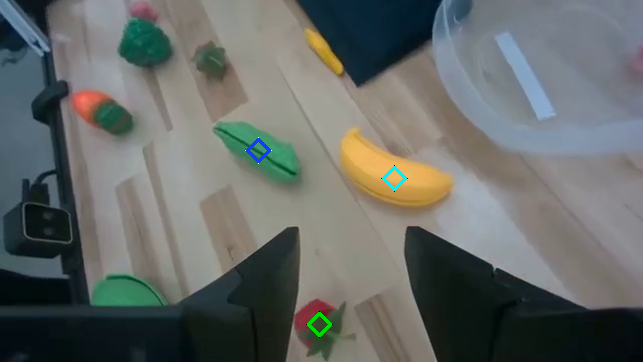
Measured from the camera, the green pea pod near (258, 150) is 11.2 in away.
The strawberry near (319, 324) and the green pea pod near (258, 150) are 5.9 in apart.
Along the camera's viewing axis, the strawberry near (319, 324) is 8.9 in out.
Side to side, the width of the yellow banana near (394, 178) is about 1.4 in.
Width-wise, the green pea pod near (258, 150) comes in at 1.3 in.
